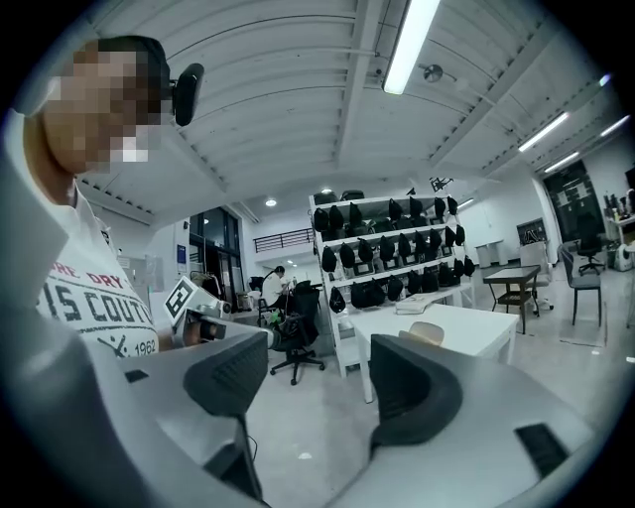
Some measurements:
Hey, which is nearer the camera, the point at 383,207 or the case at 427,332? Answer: the case at 427,332
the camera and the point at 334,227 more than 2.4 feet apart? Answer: yes
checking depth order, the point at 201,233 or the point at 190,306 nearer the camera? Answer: the point at 190,306
